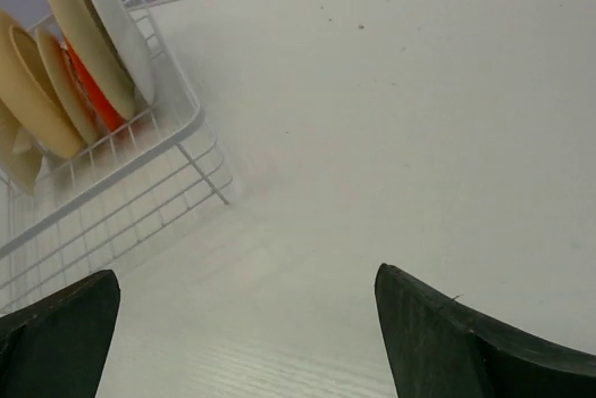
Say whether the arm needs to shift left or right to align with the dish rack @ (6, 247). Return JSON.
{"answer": "left"}

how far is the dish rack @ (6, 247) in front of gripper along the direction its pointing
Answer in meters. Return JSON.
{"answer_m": 0.136}

